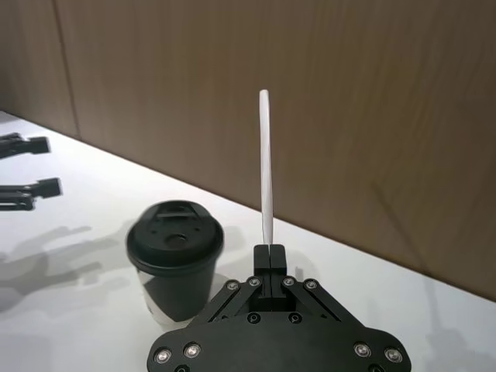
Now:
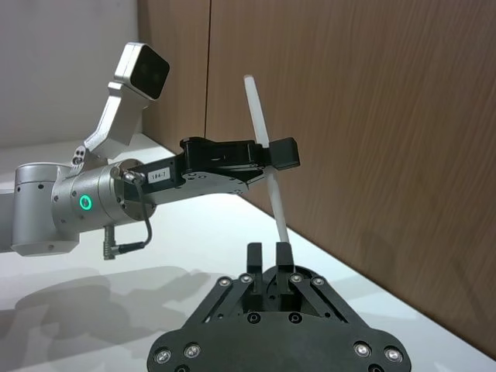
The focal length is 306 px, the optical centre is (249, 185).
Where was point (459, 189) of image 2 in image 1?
[291, 97]
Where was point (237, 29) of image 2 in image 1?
out of view
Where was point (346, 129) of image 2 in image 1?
[188, 56]
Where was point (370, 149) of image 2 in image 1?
[213, 74]
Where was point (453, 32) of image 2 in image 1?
out of view
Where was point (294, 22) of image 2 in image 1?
out of view
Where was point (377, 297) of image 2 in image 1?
[247, 211]
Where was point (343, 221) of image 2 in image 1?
[206, 150]
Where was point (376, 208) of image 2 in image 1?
[230, 131]
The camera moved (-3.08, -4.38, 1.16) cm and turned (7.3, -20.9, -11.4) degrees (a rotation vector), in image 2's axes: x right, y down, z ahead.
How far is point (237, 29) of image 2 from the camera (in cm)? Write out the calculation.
In image 1: out of view, so can't triangulate
Estimated depth ≈ 54.2 cm
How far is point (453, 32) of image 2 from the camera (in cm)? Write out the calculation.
In image 1: out of view, so can't triangulate
Estimated depth ≈ 31.0 cm
